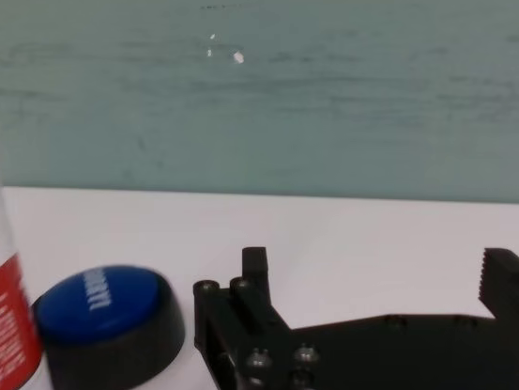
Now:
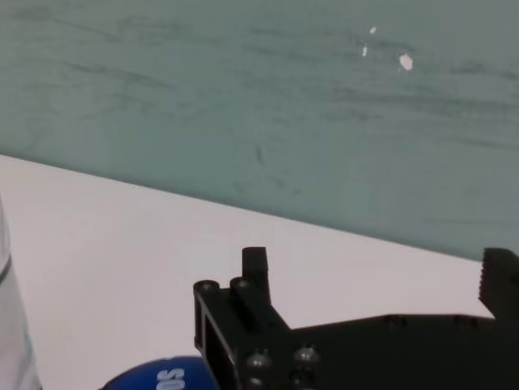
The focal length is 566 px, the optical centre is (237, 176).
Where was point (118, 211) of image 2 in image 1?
[26, 207]
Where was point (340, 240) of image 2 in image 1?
[211, 199]
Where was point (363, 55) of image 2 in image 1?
[209, 56]
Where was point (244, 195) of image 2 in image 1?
[133, 179]
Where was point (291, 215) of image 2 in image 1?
[173, 189]
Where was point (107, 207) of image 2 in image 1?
[15, 205]
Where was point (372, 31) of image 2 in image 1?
[212, 37]
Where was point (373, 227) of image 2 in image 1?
[235, 187]
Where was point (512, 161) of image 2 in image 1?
[319, 119]
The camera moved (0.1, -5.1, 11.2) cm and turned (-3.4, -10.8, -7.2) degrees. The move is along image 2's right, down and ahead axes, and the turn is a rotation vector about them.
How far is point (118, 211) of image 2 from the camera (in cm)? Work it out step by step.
Same point in image 1: (26, 207)
Lens distortion: small
Corrected for the turn = (26, 207) rotated by (3.4, 10.8, 7.2) degrees = (141, 154)
Parallax in y = 154 − 211 = -57 px
Pixels from centre = 154 − 176 = -22 px
Depth = (focal length × move down − pixels from centre × move ahead) / parallax = (566 × (-5.1) − (-22) × 11.2) / (-57) = (-2886.6 − (-246.4)) / (-57) = -2640.2 / (-57) = 46.3 cm
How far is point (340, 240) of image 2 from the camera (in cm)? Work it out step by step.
Same point in image 1: (211, 199)
Lens distortion: small
Corrected for the turn = (211, 199) rotated by (3.4, 10.8, 7.2) degrees = (317, 169)
Parallax in y = 169 − 240 = -71 px
Pixels from centre = 169 − 176 = -7 px
Depth = (focal length × move down − pixels from centre × move ahead) / parallax = (566 × (-5.1) − (-7) × 11.2) / (-71) = (-2886.6 − (-78.4)) / (-71) = -2808.2 / (-71) = 39.6 cm
